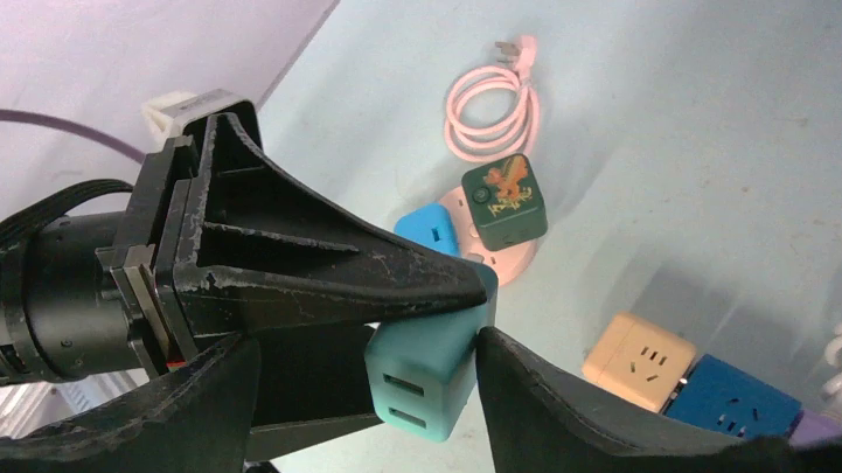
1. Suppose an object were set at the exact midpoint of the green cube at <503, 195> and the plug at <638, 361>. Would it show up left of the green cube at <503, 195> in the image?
No
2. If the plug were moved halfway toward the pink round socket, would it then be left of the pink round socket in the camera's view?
No
